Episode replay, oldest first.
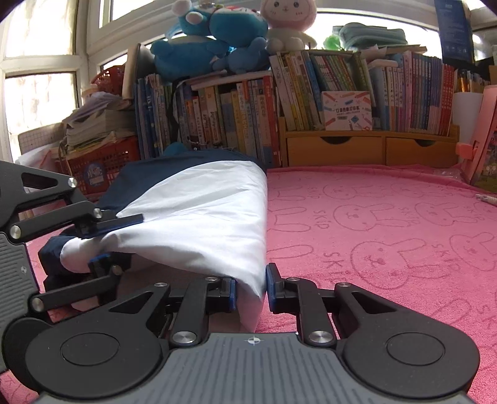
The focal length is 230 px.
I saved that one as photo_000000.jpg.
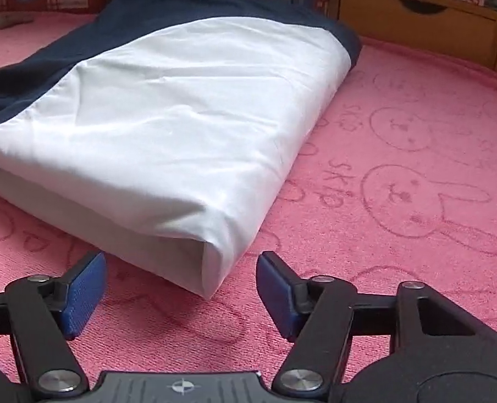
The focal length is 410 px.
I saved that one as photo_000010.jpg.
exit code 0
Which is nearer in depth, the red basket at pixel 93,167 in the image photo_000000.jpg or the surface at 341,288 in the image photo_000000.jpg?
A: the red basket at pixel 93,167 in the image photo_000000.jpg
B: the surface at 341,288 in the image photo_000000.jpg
B
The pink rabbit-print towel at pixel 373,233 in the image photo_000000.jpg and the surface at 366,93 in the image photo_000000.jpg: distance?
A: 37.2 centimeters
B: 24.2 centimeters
A
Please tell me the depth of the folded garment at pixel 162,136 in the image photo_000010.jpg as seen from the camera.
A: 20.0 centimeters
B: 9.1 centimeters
A
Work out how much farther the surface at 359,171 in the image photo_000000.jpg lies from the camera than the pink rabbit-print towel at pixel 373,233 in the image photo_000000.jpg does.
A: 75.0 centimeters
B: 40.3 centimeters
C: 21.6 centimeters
C
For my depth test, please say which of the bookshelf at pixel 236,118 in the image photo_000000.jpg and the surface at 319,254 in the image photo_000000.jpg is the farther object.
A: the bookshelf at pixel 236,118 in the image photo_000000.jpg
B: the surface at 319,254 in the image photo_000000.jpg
A
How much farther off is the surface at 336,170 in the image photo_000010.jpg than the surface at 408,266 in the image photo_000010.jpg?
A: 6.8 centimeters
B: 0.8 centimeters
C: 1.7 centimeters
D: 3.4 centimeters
A
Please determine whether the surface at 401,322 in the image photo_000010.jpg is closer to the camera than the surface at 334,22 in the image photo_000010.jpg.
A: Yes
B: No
A
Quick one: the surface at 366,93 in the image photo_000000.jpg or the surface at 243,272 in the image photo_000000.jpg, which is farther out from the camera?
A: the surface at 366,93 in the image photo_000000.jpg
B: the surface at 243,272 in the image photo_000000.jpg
A
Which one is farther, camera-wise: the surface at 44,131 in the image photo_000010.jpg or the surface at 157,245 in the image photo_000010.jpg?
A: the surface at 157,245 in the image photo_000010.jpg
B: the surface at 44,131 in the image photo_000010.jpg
B
